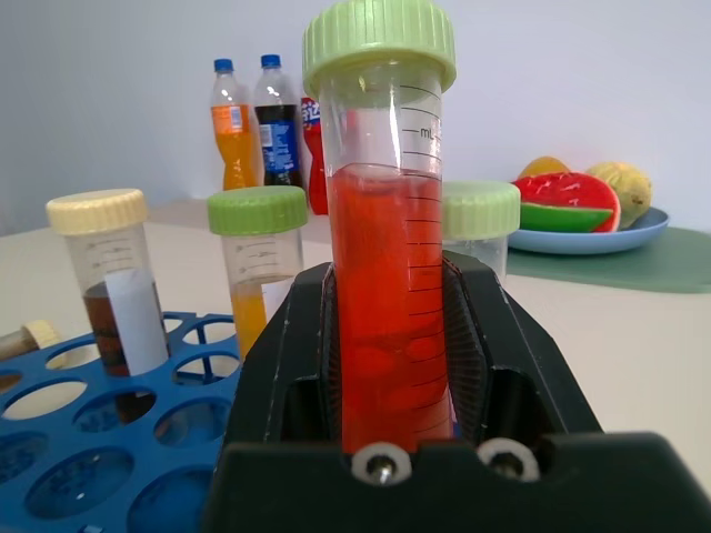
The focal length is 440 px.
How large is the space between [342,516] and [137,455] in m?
0.110

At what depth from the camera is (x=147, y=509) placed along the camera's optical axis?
0.118 meters

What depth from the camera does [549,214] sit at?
1.299ft

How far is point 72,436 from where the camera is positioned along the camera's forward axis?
0.471 feet

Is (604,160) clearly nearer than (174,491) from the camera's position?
No

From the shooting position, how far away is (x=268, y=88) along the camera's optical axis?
677 mm

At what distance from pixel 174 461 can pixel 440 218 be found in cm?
10.4

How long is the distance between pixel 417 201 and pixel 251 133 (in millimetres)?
708

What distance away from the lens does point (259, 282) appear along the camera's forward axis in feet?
0.494

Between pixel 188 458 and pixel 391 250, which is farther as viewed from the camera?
pixel 188 458

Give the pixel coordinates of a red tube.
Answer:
(383, 279)

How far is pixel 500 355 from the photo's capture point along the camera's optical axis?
0.067 m

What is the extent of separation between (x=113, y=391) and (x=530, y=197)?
0.416m

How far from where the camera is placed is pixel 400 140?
0.086 metres

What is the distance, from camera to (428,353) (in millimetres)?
95

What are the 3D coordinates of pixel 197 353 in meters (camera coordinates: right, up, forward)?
(-0.069, -0.039, 0.195)

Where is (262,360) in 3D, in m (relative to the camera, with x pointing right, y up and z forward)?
(-0.014, -0.015, 0.069)

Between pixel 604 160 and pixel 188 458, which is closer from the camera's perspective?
pixel 188 458
